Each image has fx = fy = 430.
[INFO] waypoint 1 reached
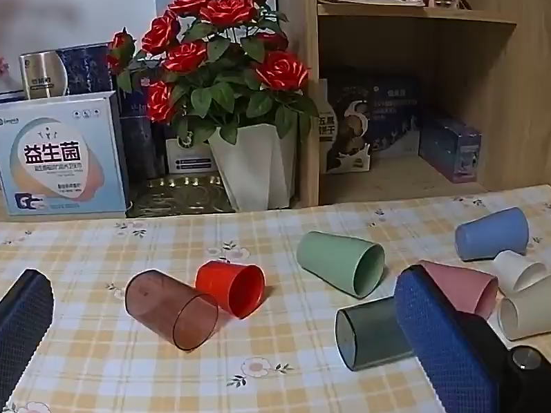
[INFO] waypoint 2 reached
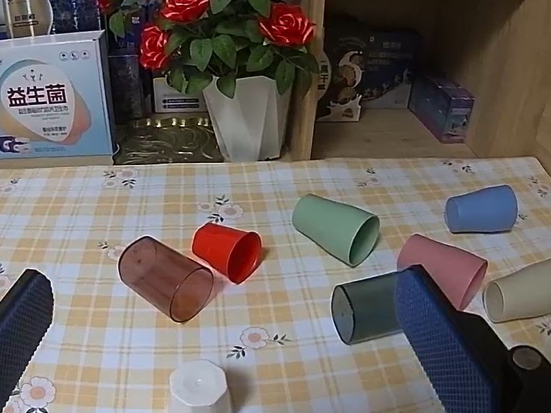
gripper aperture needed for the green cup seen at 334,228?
Approximately 6.6 centimetres.

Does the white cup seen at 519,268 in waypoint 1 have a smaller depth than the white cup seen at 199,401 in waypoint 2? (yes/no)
No.

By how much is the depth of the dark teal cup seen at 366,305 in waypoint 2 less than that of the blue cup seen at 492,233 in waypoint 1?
12.0 centimetres.

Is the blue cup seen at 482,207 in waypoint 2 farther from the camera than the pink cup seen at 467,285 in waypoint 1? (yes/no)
Yes.

